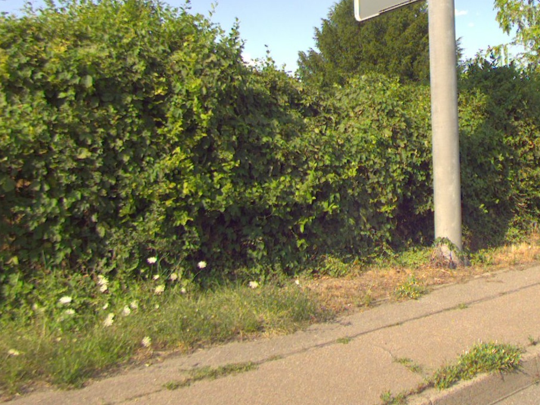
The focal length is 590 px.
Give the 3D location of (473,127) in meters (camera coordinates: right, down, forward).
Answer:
(2.65, -0.93, 7.42)

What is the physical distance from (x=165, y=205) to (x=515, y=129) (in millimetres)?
5209

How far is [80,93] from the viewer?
4898 mm

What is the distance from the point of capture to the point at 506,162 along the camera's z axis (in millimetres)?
7712

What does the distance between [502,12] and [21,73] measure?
15366mm

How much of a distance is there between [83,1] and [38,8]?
89 centimetres

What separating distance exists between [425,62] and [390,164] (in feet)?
38.1

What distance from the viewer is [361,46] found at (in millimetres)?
17548

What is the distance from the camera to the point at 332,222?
6.23 m

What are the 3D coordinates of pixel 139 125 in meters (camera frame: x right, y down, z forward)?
(-1.08, -0.63, 5.08)

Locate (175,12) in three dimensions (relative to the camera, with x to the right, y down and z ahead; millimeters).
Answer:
(-867, -1690, 5457)

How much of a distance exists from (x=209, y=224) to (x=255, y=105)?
1.25 meters

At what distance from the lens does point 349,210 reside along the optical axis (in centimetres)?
627

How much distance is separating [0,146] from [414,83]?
5877 millimetres

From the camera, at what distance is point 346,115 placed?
22.2 ft

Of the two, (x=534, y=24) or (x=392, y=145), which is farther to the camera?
(x=534, y=24)

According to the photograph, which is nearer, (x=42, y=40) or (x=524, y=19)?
(x=42, y=40)

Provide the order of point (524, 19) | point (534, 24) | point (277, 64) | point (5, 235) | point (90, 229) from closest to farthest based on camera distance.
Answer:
point (5, 235), point (90, 229), point (277, 64), point (534, 24), point (524, 19)

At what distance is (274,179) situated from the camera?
537 centimetres

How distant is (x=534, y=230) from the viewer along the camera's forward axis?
768 cm

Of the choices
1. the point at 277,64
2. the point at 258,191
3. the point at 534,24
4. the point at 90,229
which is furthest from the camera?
the point at 534,24

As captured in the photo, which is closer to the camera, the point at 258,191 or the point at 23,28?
the point at 23,28

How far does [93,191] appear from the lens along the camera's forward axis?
4.79 meters
